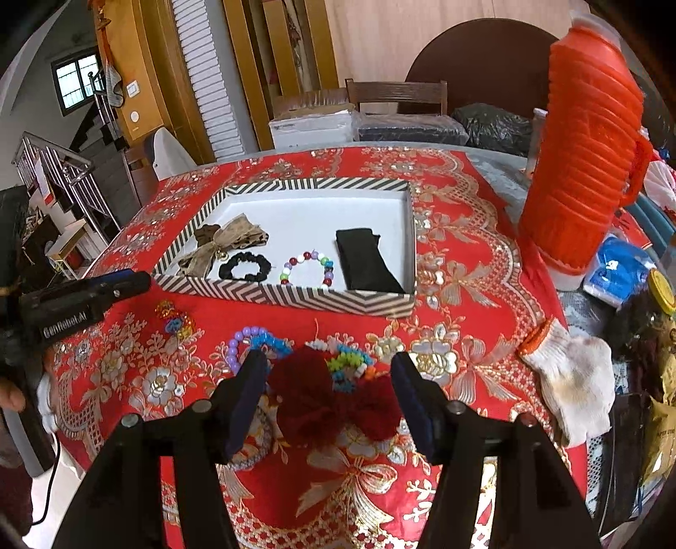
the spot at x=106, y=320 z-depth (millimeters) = 302
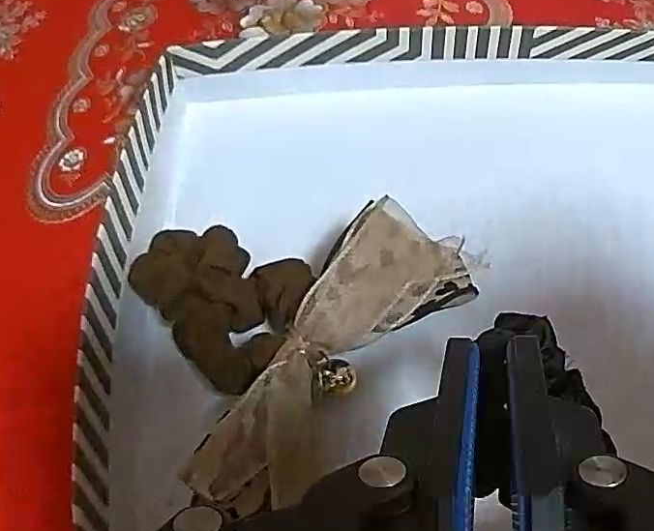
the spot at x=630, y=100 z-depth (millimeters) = 273
